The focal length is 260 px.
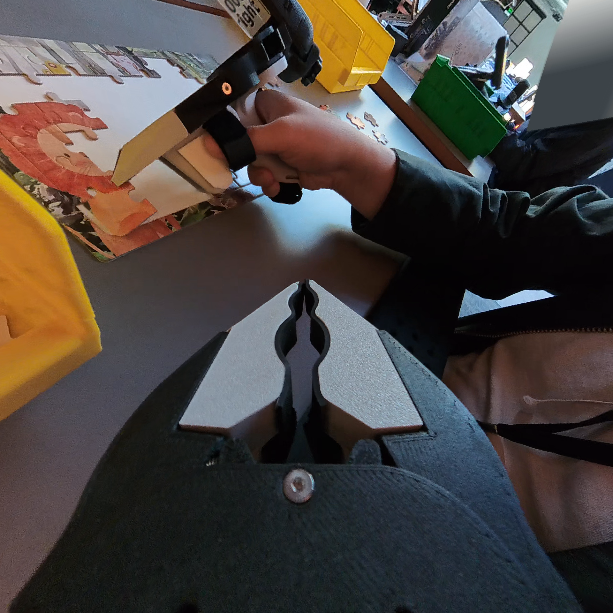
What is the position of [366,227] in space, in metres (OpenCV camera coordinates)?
(0.069, -0.091, 0.296)

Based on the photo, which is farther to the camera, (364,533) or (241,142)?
(241,142)

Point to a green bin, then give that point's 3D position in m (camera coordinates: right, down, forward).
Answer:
(457, 112), at (0.436, -0.557, 0.740)

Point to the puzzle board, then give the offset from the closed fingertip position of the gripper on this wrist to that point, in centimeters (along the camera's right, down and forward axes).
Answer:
[109,89], offset (-18.5, -19.0, 8.9)

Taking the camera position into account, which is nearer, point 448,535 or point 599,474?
point 448,535

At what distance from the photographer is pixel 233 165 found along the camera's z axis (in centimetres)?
19.9

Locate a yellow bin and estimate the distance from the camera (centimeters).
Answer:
[33,298], 11.3 centimeters

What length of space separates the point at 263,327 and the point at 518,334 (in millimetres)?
339

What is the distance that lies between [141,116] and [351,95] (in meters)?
0.511

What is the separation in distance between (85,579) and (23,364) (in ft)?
0.311

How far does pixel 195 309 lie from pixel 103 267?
0.208 ft

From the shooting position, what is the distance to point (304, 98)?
450 mm

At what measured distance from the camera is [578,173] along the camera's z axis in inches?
35.46

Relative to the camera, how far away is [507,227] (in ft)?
1.023

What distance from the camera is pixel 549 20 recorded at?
14.063 feet

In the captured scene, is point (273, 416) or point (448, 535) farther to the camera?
point (273, 416)

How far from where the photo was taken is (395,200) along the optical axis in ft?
0.893

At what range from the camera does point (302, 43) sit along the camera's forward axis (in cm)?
20.2

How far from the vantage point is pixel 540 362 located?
268mm

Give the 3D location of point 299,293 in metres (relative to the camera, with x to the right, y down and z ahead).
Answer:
(-0.003, -0.006, 0.124)
